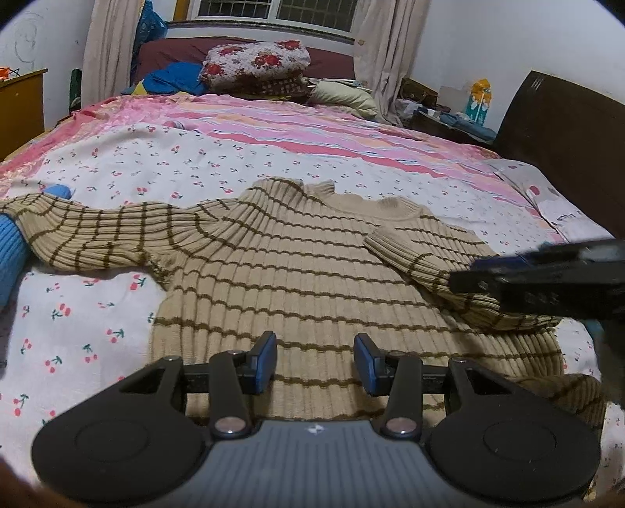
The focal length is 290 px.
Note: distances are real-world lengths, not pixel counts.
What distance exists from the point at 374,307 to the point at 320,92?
1.52 m

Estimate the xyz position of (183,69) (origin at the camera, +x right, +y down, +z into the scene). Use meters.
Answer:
(-0.808, -1.240, 1.328)

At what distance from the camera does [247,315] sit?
18.1cm

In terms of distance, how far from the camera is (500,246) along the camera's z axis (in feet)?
1.32

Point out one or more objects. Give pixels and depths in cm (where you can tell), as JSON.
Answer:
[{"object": "cherry-print sheet", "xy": [78, 332], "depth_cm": 13.8}, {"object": "beige ribbed sweater", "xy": [274, 281], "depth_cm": 21.8}, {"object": "pink striped cover", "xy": [313, 129], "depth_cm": 66.7}, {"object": "dark headboard", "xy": [566, 149]}]

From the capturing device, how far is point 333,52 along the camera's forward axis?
5.272 feet

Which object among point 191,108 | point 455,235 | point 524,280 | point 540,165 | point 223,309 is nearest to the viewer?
point 524,280

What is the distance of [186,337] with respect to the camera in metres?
0.15

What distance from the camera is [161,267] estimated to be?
183 millimetres

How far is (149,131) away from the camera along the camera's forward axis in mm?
376

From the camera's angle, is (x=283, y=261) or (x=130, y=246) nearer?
(x=130, y=246)

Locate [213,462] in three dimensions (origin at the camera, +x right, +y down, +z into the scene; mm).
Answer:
(-21, 38, 47)

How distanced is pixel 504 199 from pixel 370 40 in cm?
163.7

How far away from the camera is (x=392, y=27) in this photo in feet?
4.77

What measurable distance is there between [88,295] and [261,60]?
5.051 feet

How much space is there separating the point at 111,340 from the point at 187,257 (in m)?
0.09

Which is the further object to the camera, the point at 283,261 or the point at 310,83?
the point at 310,83

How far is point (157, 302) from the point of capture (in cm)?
17.6
